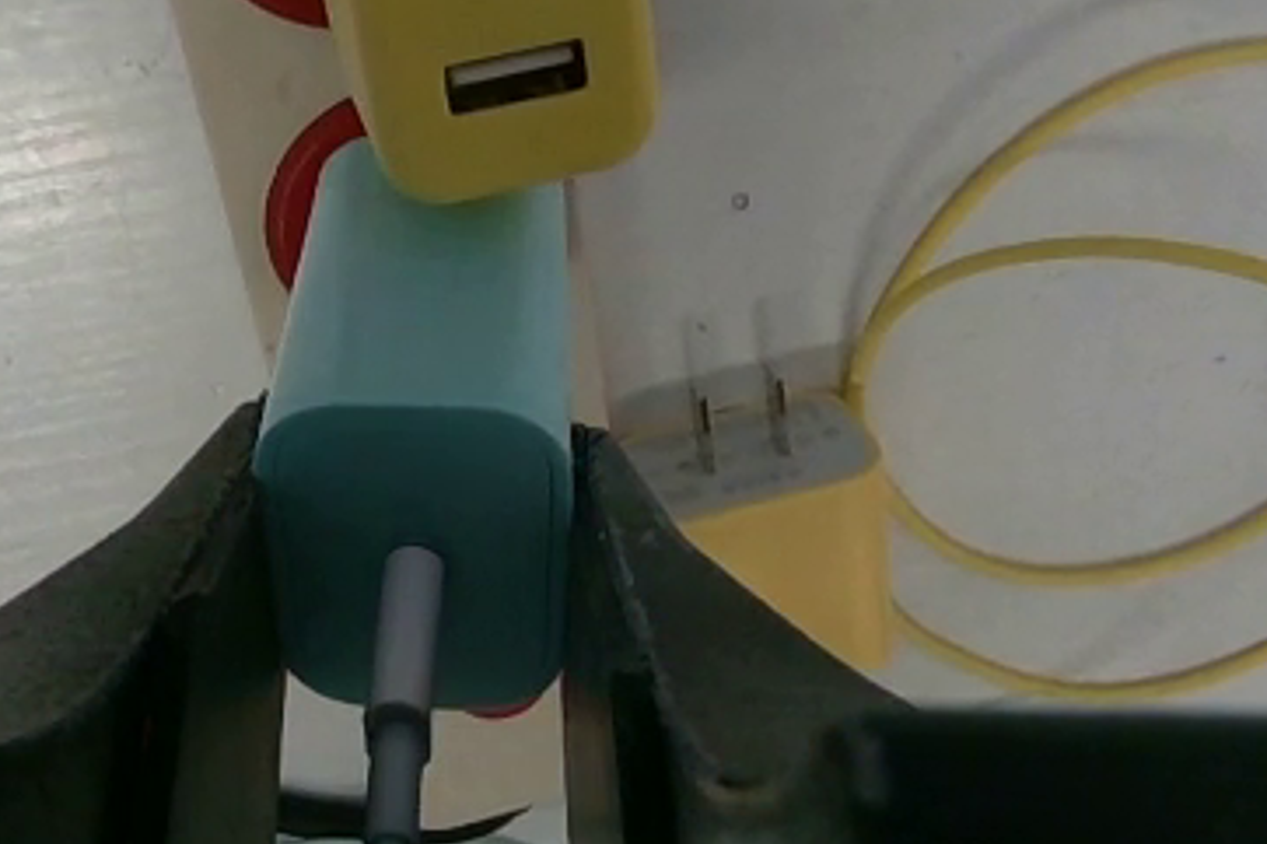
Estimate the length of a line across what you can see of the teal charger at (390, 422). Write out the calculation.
Actual size ~ 2.6 cm
Opposite edges: (265, 418), (570, 429)
Apparent size = sqrt((570 - 265)**2 + (429 - 418)**2) = 305 px
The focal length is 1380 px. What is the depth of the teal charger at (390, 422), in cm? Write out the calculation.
Depth = focal length * actual size / apparent size = 1380 * 2.6 / 305 = 11.8 cm
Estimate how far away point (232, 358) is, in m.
0.214
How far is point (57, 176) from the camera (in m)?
0.197
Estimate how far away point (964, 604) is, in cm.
26.3
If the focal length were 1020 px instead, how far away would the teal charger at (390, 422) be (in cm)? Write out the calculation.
Depth = focal length * actual size / apparent size = 1020 * 2.6 / 305 = 8.7 cm
